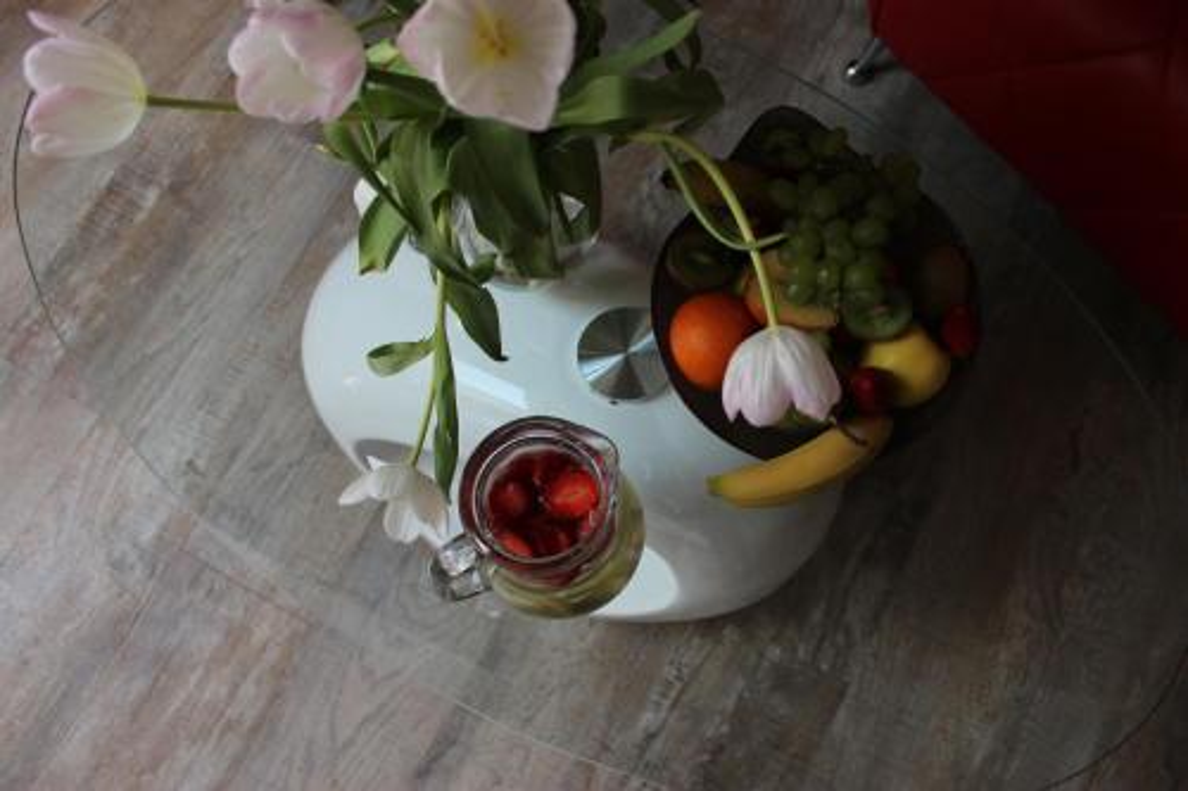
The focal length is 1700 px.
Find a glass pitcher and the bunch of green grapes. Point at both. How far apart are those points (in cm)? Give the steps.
Glass pitcher: pixel (542, 521), depth: about 129.9 cm
Bunch of green grapes: pixel (842, 226), depth: about 129.7 cm
Gap in the image plane: about 32.1 cm
Depth gap = 129.9 - 129.7 = 0.2 cm
Distance = sqrt(gap in the image plane^2 + depth gap^2) = sqrt(32.1^2 + 0.2^2) = 32.1 cm
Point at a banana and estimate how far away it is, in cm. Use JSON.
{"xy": [804, 466], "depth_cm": 135.7}
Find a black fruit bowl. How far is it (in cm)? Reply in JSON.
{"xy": [713, 400], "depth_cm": 137.1}
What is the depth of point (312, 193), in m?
1.664
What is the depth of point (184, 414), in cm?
157.9
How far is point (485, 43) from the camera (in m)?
0.974
